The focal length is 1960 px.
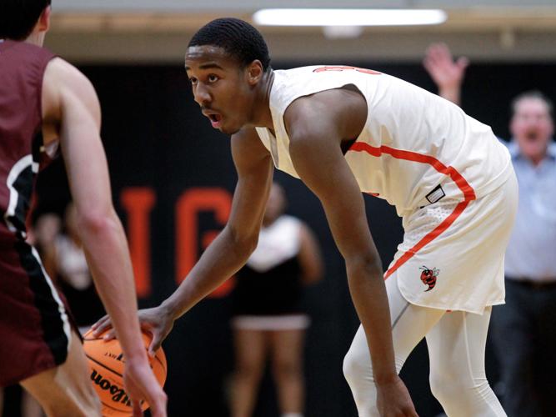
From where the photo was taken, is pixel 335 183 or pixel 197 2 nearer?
pixel 335 183

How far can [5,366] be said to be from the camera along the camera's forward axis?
4914 mm

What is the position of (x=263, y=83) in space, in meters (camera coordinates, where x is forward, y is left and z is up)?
(6.77, 0.05, 0.43)

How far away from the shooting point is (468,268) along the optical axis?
6809 mm

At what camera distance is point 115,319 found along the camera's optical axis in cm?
510

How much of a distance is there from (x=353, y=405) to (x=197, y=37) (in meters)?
10.6

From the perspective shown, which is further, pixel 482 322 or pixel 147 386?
pixel 482 322

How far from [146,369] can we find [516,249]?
7.56 meters

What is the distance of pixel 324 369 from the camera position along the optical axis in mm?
17203

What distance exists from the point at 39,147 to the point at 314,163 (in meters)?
1.16

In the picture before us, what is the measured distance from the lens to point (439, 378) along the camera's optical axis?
705cm

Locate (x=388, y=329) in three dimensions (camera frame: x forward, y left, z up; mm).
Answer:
(6266, -354, -384)

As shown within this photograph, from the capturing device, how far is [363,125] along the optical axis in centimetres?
672

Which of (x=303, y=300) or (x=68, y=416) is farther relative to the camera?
(x=303, y=300)

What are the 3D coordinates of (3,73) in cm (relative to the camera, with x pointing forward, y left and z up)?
(512, 72, 35)

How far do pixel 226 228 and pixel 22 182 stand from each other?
8.91 feet

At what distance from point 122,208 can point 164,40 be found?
1561 millimetres

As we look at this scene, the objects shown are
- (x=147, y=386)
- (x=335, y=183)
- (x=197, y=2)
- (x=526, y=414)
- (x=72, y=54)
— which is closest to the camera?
(x=147, y=386)

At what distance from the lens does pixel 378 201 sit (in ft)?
56.4

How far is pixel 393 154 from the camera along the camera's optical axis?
6.83m

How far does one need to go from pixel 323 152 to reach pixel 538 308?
650 centimetres

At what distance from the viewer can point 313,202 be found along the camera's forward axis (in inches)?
683

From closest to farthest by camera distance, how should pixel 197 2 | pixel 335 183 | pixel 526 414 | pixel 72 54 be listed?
pixel 335 183
pixel 526 414
pixel 197 2
pixel 72 54
